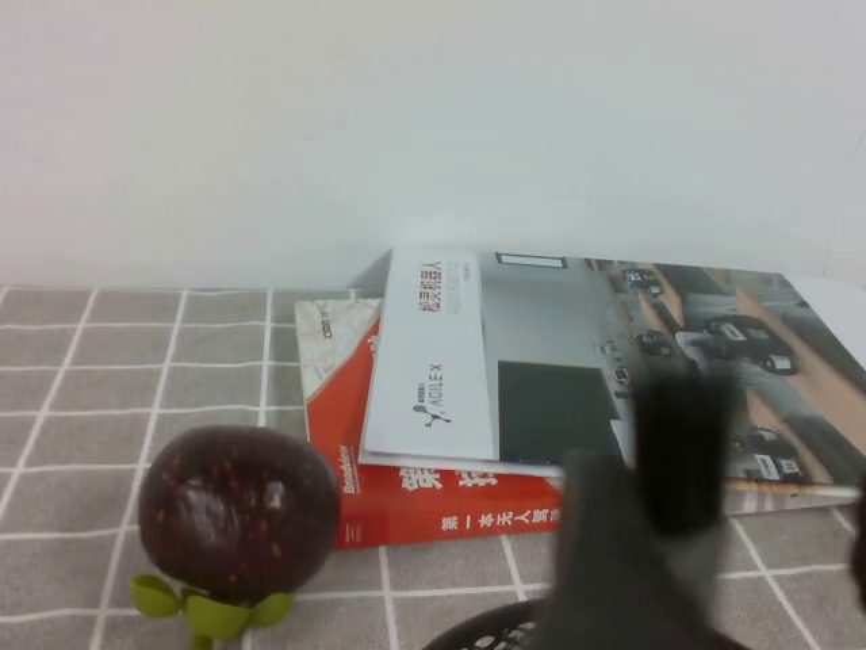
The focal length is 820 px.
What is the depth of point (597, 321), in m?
0.451
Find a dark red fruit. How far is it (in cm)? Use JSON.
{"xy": [237, 515], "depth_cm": 25.6}
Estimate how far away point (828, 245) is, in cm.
50.7
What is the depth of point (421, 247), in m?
0.485
